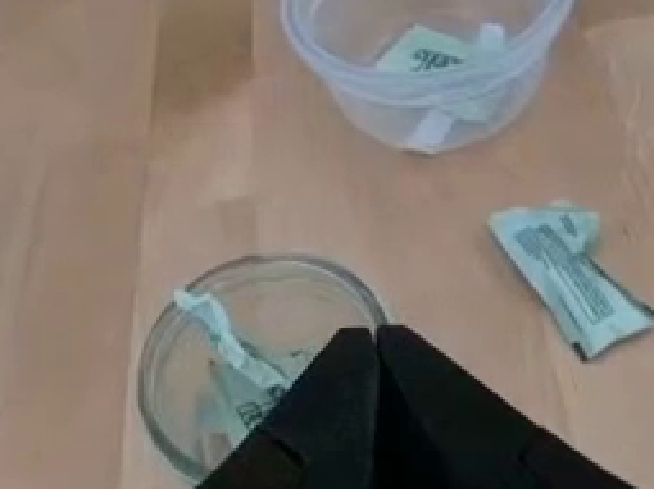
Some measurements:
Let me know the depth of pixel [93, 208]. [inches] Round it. About 13 in.
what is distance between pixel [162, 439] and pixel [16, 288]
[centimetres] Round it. About 13 cm.
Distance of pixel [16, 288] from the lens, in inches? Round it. About 12 in.
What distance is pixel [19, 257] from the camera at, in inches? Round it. About 13 in.
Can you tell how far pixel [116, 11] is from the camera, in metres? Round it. About 0.41 m.
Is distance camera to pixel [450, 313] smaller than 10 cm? No.
